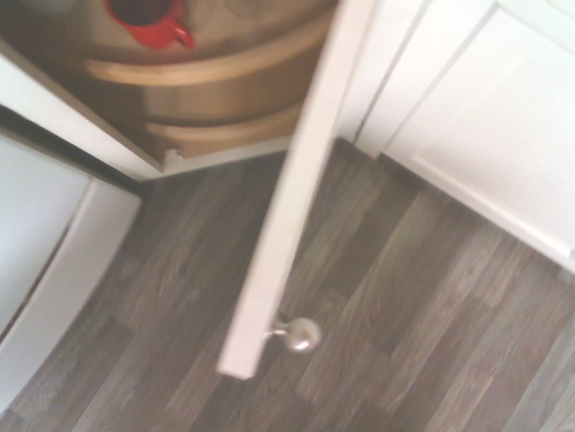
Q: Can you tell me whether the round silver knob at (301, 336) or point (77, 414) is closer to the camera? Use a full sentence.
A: Between point (77, 414) and the round silver knob at (301, 336), the nearer to the camera turns out to be the round silver knob at (301, 336).
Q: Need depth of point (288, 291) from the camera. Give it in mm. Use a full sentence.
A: The camera sees point (288, 291) at a depth of 1089 millimeters.
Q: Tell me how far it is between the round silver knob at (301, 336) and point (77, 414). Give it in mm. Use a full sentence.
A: A string stretched from the round silver knob at (301, 336) to point (77, 414) would measure 903 millimeters.
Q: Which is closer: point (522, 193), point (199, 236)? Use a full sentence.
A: Between point (522, 193) and point (199, 236), the one that comes first in depth is point (522, 193).
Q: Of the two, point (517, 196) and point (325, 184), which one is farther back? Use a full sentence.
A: Between point (517, 196) and point (325, 184), the one lying at greater depth is point (325, 184).
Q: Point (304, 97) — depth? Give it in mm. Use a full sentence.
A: Looking through the camera, point (304, 97) is about 969 millimeters away.
